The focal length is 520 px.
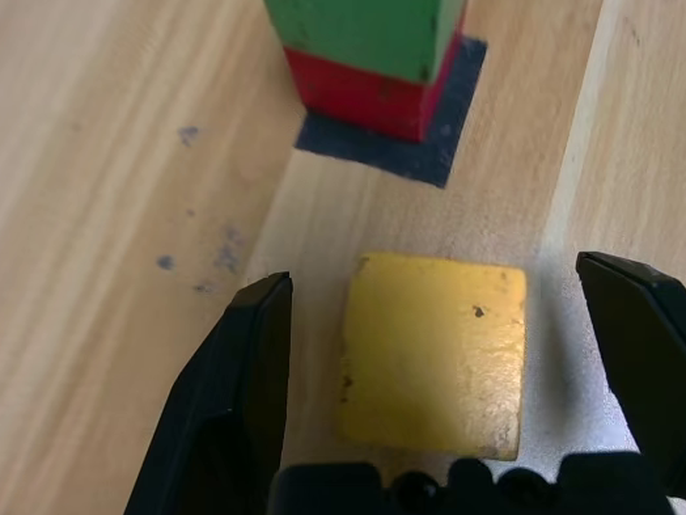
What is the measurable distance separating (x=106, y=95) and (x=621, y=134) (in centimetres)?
16.1

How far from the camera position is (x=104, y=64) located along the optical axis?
17.4cm

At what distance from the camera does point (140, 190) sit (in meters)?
0.161

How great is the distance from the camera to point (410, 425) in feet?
0.332

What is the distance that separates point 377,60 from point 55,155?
11.0 cm

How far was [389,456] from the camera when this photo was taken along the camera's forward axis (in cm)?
13.4

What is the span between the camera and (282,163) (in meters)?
0.158

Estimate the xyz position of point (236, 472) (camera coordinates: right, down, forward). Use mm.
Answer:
(-17, 34, 83)

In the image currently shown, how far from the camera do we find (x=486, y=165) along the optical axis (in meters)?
0.151

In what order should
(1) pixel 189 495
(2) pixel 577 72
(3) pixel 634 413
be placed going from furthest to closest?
(2) pixel 577 72, (3) pixel 634 413, (1) pixel 189 495

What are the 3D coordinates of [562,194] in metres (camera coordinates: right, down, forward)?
(0.064, -0.018, 0.146)

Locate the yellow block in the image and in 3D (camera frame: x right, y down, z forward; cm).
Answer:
[433, 357], at (1.8, 2.0, 10.4)

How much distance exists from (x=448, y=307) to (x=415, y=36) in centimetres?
5.7

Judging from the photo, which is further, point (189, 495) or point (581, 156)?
point (581, 156)

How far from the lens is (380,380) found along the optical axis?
0.341ft

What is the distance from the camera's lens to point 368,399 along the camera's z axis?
10.3 cm

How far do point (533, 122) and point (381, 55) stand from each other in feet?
0.197

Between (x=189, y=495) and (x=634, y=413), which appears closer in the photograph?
(x=189, y=495)
